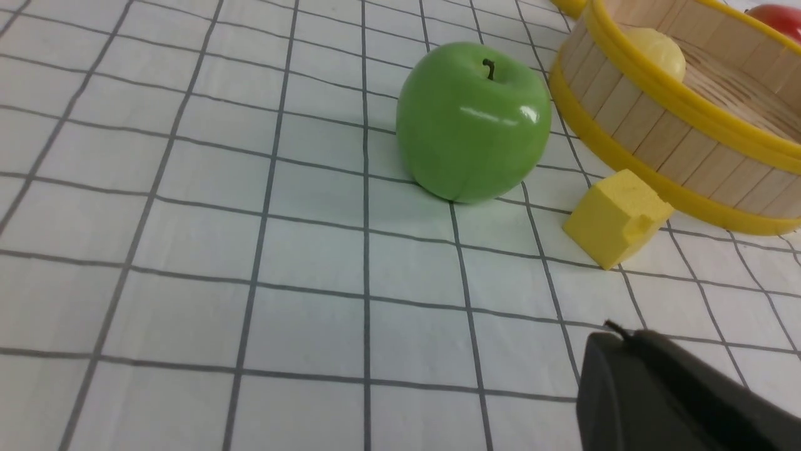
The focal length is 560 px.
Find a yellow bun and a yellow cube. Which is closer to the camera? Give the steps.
Yellow bun: pixel (652, 42), depth ≈ 37.3 cm
Yellow cube: pixel (621, 213), depth ≈ 28.7 cm
Comparison: 28.7 < 37.3
Closer: yellow cube
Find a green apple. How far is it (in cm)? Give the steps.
Pixel: (474, 102)
Edges: (442, 197), (498, 52)
Apparent size = √((498 − 442)² + (197 − 52)²) = 155 px
Actual size ≈ 7.8 cm
Distance from the camera = focal length × actual size ÷ apparent size = 560 × 7.8 ÷ 155 = 28.2 cm
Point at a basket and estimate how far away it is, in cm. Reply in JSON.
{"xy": [702, 132], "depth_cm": 33.1}
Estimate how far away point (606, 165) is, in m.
0.38
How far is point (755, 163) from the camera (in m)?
0.33
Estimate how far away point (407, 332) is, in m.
0.24
